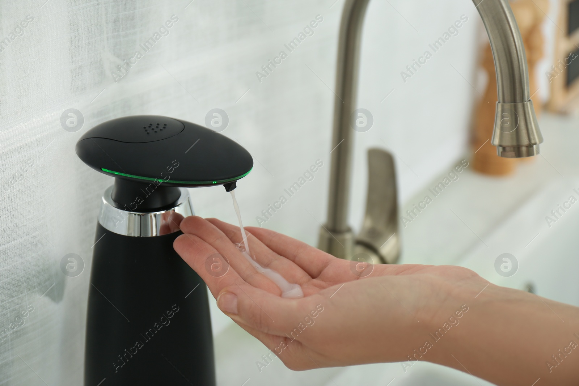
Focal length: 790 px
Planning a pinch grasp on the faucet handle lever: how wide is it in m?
Probably around 0.027 m.
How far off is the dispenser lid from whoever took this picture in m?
It's roughly 0.448 m from the lens.
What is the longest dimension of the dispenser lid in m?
around 0.100 m
